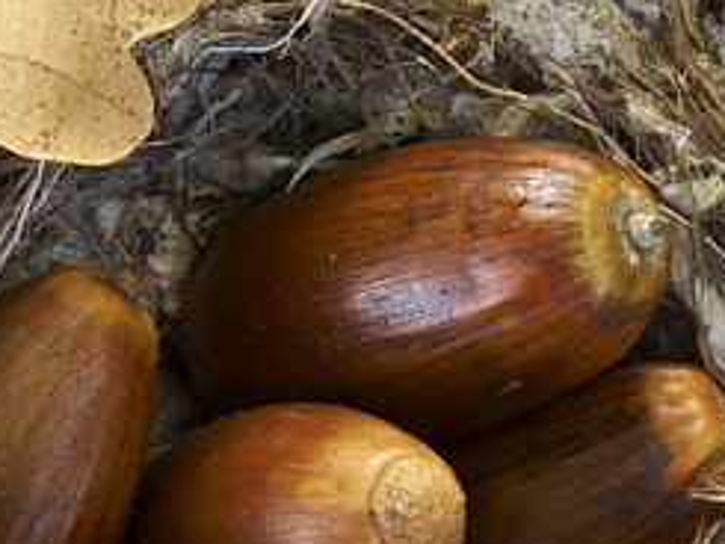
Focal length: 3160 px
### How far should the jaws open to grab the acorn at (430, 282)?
19 mm.

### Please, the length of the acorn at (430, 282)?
34 mm.

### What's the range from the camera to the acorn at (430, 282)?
217 mm.

